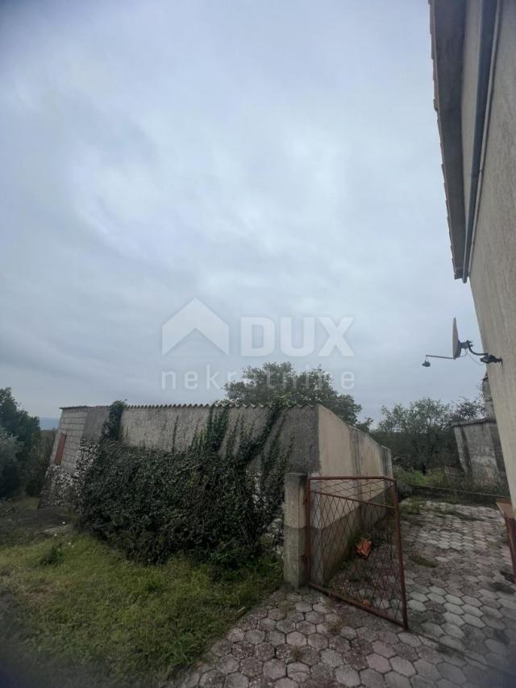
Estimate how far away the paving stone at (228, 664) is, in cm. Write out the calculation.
Edge pixels: (223, 672), (236, 660)
Physical size ≈ 16.6 cm
Size in the image = √((236 − 223)² + (672 − 660)²) = 18 px
Focal length ≈ 280 px
Distance = focal length × physical size ÷ size in the image = 280 × 16.6 ÷ 18 = 258.2 cm
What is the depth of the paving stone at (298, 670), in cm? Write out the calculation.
Edge pixels: (287, 671), (309, 671)
Physical size ≈ 19.9 cm
Size in the image = 309 − 287 = 22 px
Distance = focal length × physical size ÷ size in the image = 280 × 19.9 ÷ 22 = 253.3 cm
